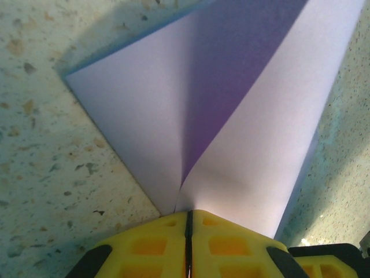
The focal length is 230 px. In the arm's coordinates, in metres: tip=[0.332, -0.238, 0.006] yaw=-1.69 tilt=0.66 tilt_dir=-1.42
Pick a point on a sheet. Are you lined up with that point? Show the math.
Sheet: at (231, 116)
Going straight down, the gripper lands at: (187, 221)
Error right in the image ≈ 0.021 m
Error up in the image ≈ 0.042 m
Image right, in the arm's axes = (cos(yaw), sin(yaw)) = (cos(-1.69), sin(-1.69)) = (-0.119, -0.993)
Image up, in the arm's axes = (-sin(yaw), cos(yaw)) = (0.993, -0.119)
Move = error right × image right + error up × image up = 0.021 × (-0.119, -0.993) + 0.042 × (0.993, -0.119) = (0.039, -0.026) m
New position = tip + move = (0.332, -0.238) + (0.039, -0.026) = (0.371, -0.264) m
Distance to move = √(0.039² + (-0.026)²) = 0.047 m
Lined up (within 0.02 m)? 0.047 ≥ 0.02, so no
